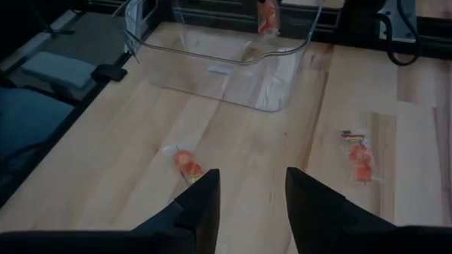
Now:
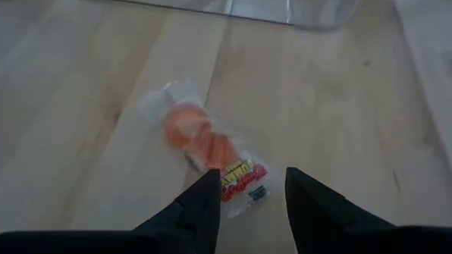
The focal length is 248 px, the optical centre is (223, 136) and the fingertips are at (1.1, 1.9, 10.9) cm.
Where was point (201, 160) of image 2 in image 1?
[186, 174]
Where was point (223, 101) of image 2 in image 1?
[202, 149]
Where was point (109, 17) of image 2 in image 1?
[160, 97]
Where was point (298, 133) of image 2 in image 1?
[232, 169]
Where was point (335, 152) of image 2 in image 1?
[246, 180]
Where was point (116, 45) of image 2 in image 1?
[160, 114]
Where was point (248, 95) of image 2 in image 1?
[216, 147]
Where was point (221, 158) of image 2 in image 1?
[195, 174]
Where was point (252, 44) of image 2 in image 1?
[227, 118]
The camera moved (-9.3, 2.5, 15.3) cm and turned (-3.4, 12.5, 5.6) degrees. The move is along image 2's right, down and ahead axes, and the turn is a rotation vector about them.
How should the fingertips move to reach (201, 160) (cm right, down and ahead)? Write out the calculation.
Match in image 1: (186, 174)
Lens distortion: small
Corrected for the turn = (186, 174) rotated by (3.4, -12.5, -5.6) degrees = (132, 167)
Shift in x = 132 - 201 = -69 px
Pixels from centre = 132 - 223 = -91 px
Depth = (focal length * move right - pixels from centre * move ahead) / shift = (248 * (-9.3) - (-91) * 15.3) / (-69) = (-2306.4 - (-1392.3)) / (-69) = -914.1 / (-69) = 13.2 cm
Right of the camera = (x - centre x) * depth / focal length = (201 - 223) * 13.2 / 248 = -1.2 cm
Down from the camera = (y - centre y) * depth / focal length = (160 - 136) * 13.2 / 248 = 1.3 cm
Offset = (right, down, depth) - fingertips = (-1.2, 1.3, 13.2) - (1.1, 1.9, 10.9) = (-2.3, -0.6, 2.3) cm
Between the fingers? no
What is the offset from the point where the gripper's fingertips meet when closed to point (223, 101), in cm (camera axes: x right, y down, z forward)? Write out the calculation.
Match in image 1: (202, 149)
Lens distortion: small
Corrected for the turn = (202, 149) rotated by (3.4, -12.5, -5.6) degrees = (146, 139)
Shift in x = 146 - 223 = -77 px
Pixels from centre = 146 - 223 = -77 px
Depth = (focal length * move right - pixels from centre * move ahead) / shift = (248 * (-9.3) - (-77) * 15.3) / (-77) = (-2306.4 - (-1178.1)) / (-77) = -1128.3 / (-77) = 14.7 cm
Right of the camera = (x - centre x) * depth / focal length = (223 - 223) * 14.7 / 248 = 0.0 cm
Down from the camera = (y - centre y) * depth / focal length = (101 - 136) * 14.7 / 248 = -2.1 cm
Offset = (right, down, depth) - fingertips = (0.0, -2.1, 14.7) - (1.1, 1.9, 10.9) = (-1.1, -4.0, 3.8) cm
Between the fingers? no
